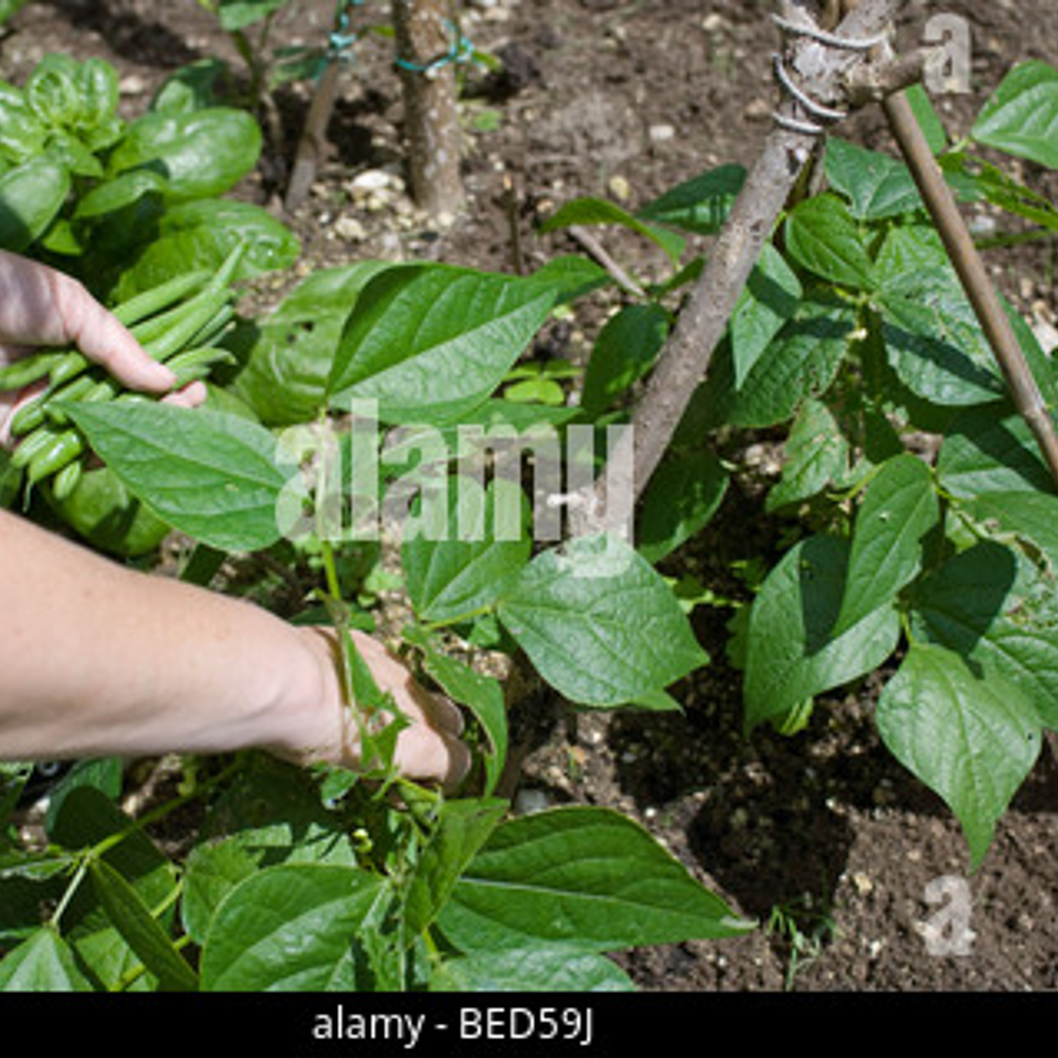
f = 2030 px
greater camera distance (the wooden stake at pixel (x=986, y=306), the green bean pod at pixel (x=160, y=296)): the green bean pod
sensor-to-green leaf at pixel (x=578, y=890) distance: 90.2 cm
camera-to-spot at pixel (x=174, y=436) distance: 92.8 cm
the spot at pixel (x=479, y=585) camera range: 95.1 cm
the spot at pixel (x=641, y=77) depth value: 148.5 cm
